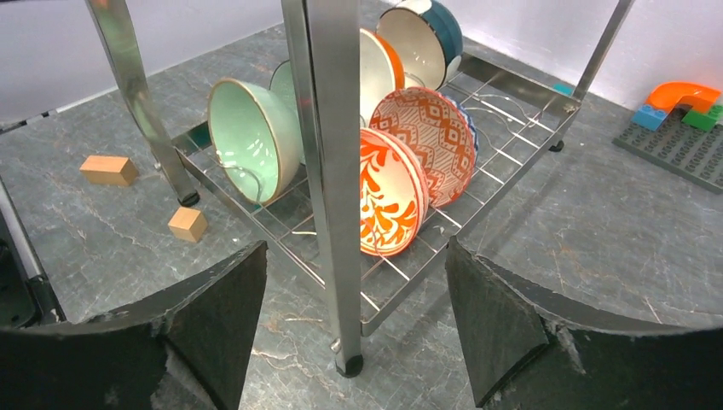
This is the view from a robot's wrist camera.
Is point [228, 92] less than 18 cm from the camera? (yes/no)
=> No
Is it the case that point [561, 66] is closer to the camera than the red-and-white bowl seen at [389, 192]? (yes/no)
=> No
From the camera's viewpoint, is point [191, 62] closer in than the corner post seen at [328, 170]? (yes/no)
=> No
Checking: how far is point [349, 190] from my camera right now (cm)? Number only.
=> 14.8
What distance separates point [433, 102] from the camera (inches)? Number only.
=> 13.0
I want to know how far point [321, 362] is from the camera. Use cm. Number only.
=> 31.4
